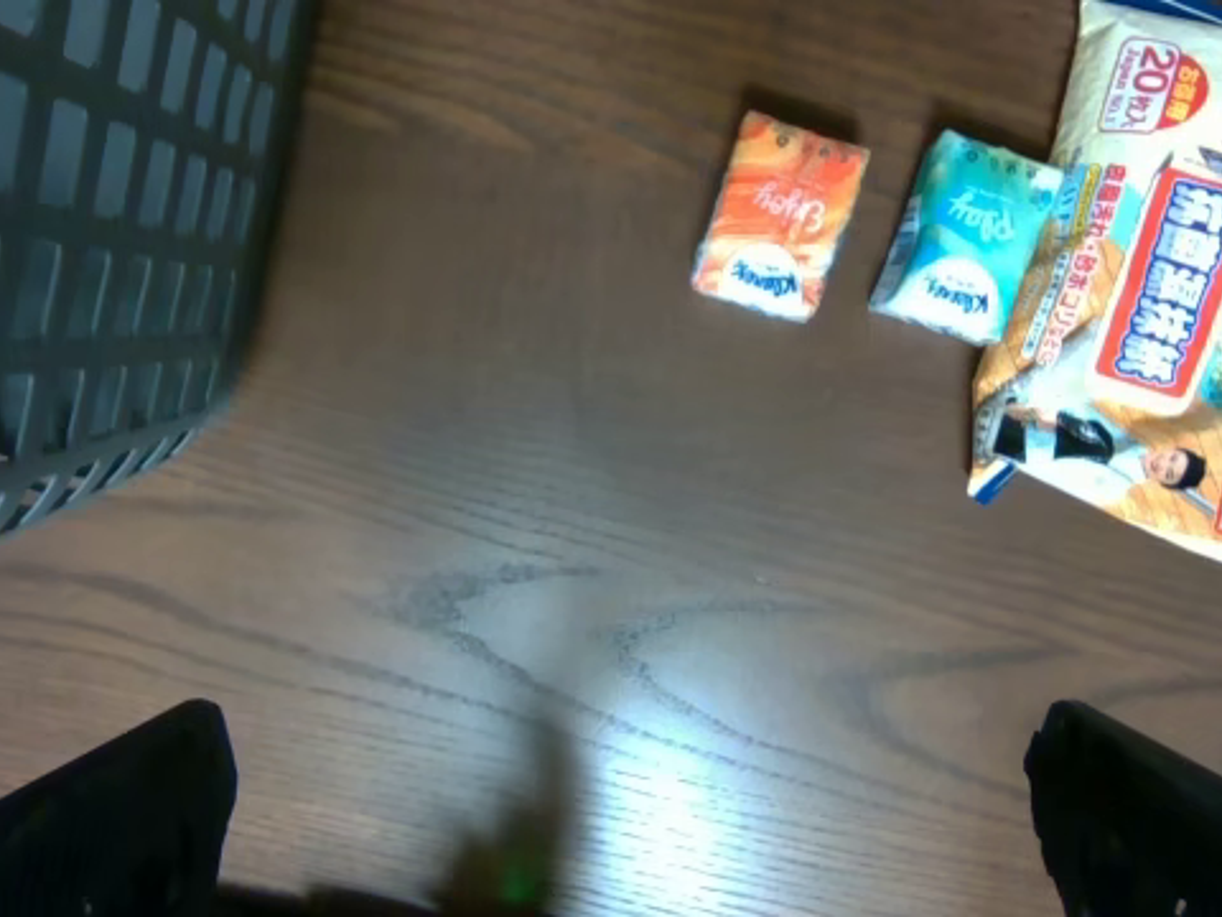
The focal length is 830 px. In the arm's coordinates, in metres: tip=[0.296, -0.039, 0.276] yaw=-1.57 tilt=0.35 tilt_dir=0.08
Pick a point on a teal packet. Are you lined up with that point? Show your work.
Teal packet: pixel (986, 192)
Where the gripper would land: (638, 467)
Gap right in the image ≈ 0.136 m
Gap up in the image ≈ 0.117 m
Image right, in the arm's axes = (cos(yaw), sin(yaw)) = (cos(-1.57), sin(-1.57)) = (0.001, -1.000)
Image up, in the arm's axes = (-sin(yaw), cos(yaw)) = (1.000, 0.001)
Move = gap right * image right + gap up * image up = 0.136 * (0.001, -1.000) + 0.117 * (1.000, 0.001) = (0.117, -0.136) m
Goal = tip + move = (0.296, -0.039) + (0.117, -0.136) = (0.413, -0.175) m
Length of the move = sqrt(0.117^2 + (-0.136)^2) = 0.179 m
Lined up (within 0.02 m)? 0.179 >= 0.02, so no
